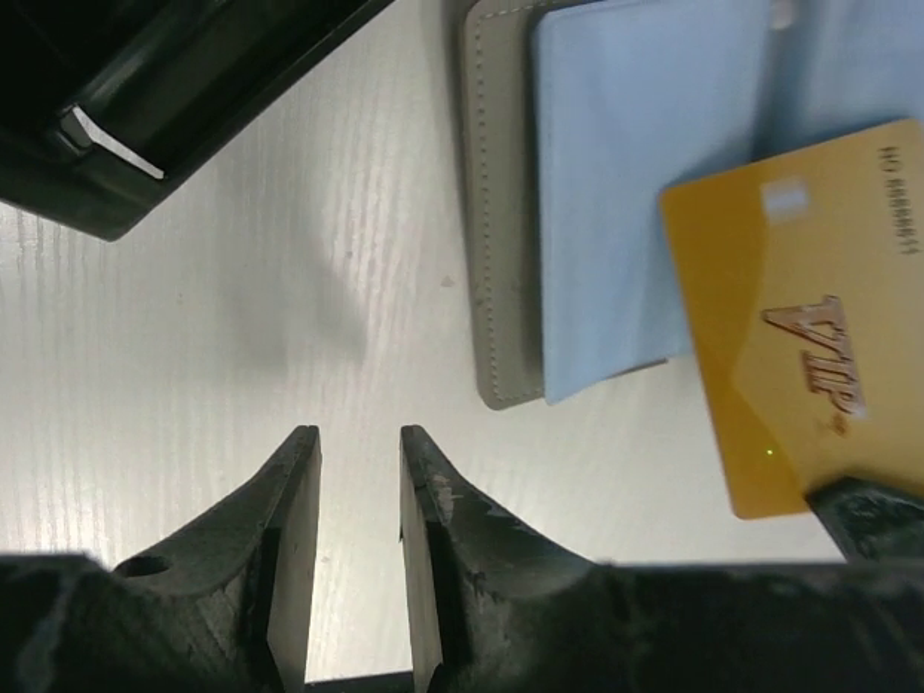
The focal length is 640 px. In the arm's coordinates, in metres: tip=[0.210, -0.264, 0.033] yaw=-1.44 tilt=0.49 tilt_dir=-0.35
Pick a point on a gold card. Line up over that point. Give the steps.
Gold card: pixel (804, 234)
Spot straight below the gripper: (335, 387)
Error right in the image ≈ 0.105 m
Error up in the image ≈ 0.043 m
Image right, in the arm's axes = (cos(yaw), sin(yaw)) = (cos(-1.44), sin(-1.44)) = (0.130, -0.991)
Image up, in the arm's axes = (-sin(yaw), cos(yaw)) = (0.991, 0.130)
Move = error right × image right + error up × image up = 0.105 × (0.130, -0.991) + 0.043 × (0.991, 0.130) = (0.056, -0.098) m
Goal = tip + move = (0.210, -0.264) + (0.056, -0.098) = (0.266, -0.362) m
Distance to move = √(0.056² + (-0.098)²) = 0.113 m
Already lined up (within 0.02 m)? 0.113 ≥ 0.02, so no
